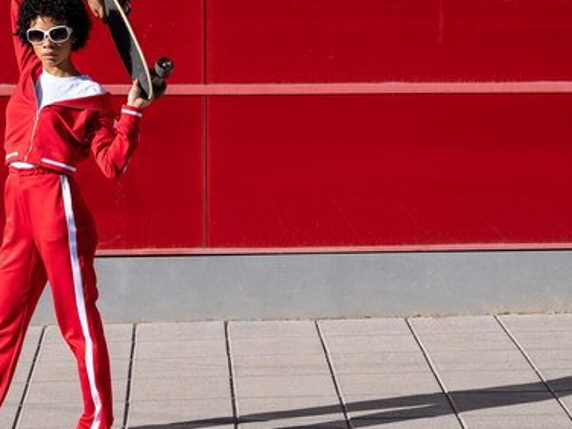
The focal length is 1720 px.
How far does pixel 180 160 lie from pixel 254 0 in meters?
0.86

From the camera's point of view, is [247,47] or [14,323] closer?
[14,323]

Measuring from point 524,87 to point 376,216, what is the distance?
37.7 inches

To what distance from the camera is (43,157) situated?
6.17 m

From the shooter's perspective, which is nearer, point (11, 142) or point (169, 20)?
point (11, 142)

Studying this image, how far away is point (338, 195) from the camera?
27.8ft

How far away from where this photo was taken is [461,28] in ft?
27.6

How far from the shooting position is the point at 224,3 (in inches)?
327

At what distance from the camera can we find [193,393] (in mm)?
7236

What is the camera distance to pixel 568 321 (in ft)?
27.7

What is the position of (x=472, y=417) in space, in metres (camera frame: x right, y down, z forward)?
(0.74, 0.81, 6.86)

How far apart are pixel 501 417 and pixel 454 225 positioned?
184 centimetres

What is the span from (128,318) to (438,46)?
2.02 meters

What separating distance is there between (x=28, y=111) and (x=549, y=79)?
3.17 m

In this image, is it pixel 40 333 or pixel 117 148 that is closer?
pixel 117 148

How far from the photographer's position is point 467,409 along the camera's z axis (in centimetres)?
697

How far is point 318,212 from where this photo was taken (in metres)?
8.46

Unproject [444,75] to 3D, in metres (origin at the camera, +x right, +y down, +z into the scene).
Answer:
(0.78, -0.68, 8.41)

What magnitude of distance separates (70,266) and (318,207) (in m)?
2.46

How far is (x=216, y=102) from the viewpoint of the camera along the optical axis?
833cm

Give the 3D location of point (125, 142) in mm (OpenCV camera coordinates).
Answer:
(-552, -248, 5895)
